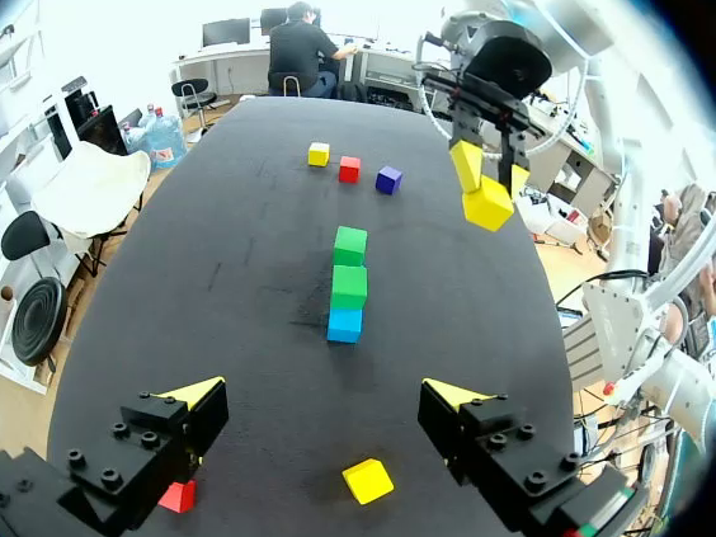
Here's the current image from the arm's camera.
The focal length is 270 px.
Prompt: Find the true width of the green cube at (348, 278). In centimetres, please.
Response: 2.9 cm.

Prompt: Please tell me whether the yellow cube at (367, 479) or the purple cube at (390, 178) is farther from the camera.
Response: The purple cube.

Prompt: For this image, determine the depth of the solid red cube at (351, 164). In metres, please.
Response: 0.386 m.

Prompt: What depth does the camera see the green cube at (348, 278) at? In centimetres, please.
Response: 23.9 cm.

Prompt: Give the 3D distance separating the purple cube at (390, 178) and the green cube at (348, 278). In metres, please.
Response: 0.223 m.

